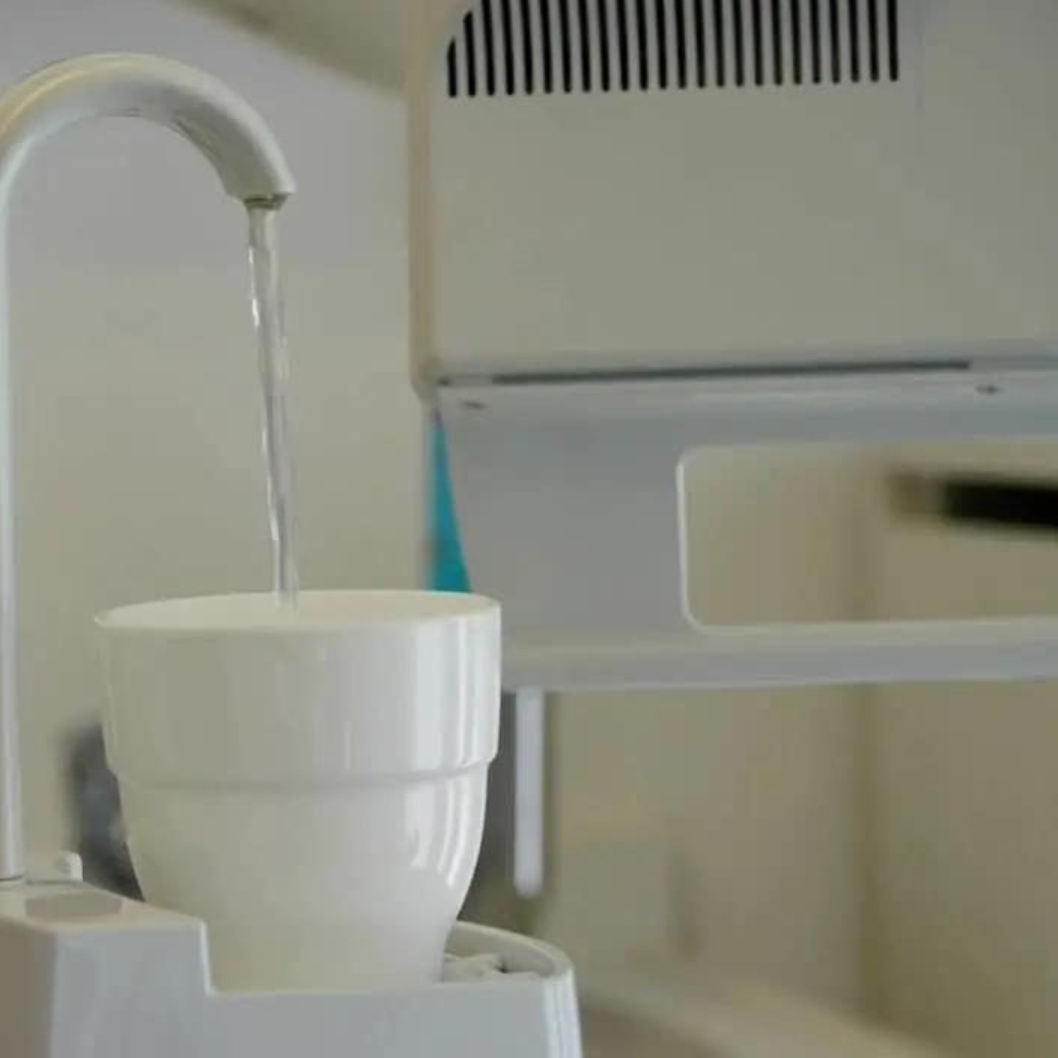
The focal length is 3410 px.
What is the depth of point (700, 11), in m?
0.748
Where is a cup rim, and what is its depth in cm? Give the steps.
Pixel: (297, 614)
Edge pixels: (95, 619), (497, 604)
Size in pixels = √((497 − 95)² + (619 − 604)²) = 402 px
Actual size ≈ 8.2 cm
Distance = focal length × actual size ÷ size in pixels = 3410 × 8.2 ÷ 402 = 69.6 cm
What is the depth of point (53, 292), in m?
1.554
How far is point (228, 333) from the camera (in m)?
1.571
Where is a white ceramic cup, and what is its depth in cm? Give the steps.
Pixel: (306, 774)
Edge pixels: (249, 596), (375, 985)
Size in pixels = √((375 − 249)² + (985 − 596)²) = 409 px
Actual size ≈ 8.1 cm
Distance = focal length × actual size ÷ size in pixels = 3410 × 8.1 ÷ 409 = 67.5 cm
